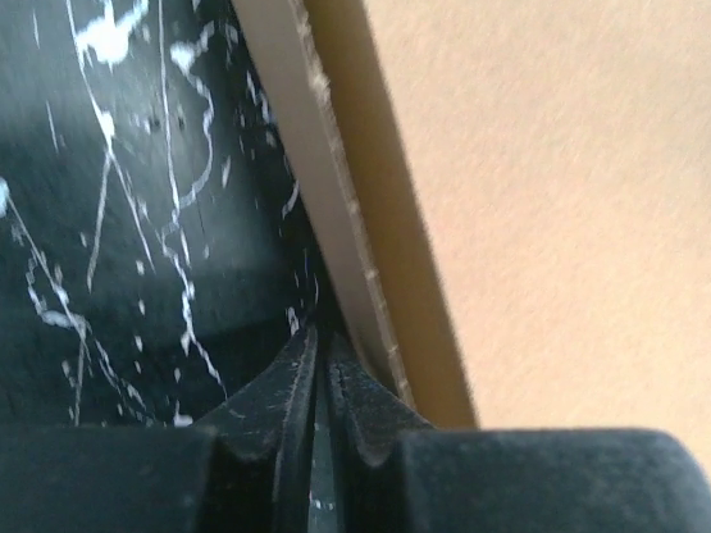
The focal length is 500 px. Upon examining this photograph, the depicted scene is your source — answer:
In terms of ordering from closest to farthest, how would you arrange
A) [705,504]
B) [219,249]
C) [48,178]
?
[705,504] → [48,178] → [219,249]

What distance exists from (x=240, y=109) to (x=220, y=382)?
0.266 feet

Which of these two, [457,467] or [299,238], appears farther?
[299,238]

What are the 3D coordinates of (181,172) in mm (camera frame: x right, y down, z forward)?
(-48, -26, 136)

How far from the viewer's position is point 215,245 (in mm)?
144

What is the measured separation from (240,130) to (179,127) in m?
0.017

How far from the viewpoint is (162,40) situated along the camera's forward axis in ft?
0.420

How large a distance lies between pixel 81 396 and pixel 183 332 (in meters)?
0.032

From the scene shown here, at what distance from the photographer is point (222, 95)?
13.7cm

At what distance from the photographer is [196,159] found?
0.137 m

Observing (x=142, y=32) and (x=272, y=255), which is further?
(x=272, y=255)

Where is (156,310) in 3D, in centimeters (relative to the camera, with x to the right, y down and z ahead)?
(-5.6, 1.2, 13.9)

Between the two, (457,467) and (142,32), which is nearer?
(457,467)

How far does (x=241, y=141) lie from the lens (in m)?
0.142

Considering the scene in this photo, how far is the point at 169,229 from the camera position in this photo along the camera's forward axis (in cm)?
13.7

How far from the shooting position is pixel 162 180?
134 millimetres

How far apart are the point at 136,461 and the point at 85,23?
0.125 meters

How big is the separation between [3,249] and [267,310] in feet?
0.237

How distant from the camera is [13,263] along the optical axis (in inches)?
4.72

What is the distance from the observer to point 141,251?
134 mm

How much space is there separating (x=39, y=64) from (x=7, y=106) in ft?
0.041

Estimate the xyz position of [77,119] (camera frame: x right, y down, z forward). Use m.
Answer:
(-0.069, -0.037, 0.122)

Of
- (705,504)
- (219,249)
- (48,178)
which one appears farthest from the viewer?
(219,249)
